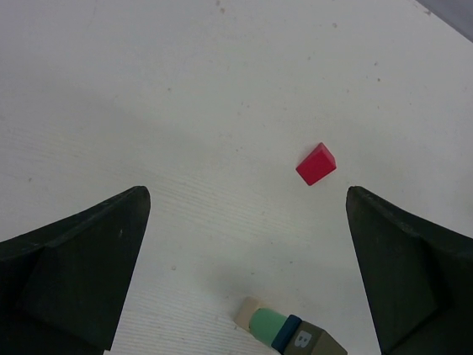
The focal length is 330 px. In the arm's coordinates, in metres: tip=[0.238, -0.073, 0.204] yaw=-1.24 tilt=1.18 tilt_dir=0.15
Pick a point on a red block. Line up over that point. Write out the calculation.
Red block: pixel (320, 163)
Going straight down, the gripper lands at: (168, 235)
Error right in the picture ≈ 0.170 m
Error up in the picture ≈ 0.090 m
Picture right, in the arm's axes = (cos(yaw), sin(yaw)) = (cos(-1.24), sin(-1.24)) = (0.325, -0.946)
Picture up, in the arm's axes = (-sin(yaw), cos(yaw)) = (0.946, 0.325)
Move = error right × picture right + error up × picture up = 0.170 × (0.325, -0.946) + 0.090 × (0.946, 0.325) = (0.140, -0.132) m
Target = tip + move = (0.238, -0.073) + (0.140, -0.132) = (0.378, -0.205) m
Length of the move = √(0.140² + (-0.132)²) = 0.192 m
Lined up to begin with (within 0.02 m)? 0.192 ≥ 0.02, so no
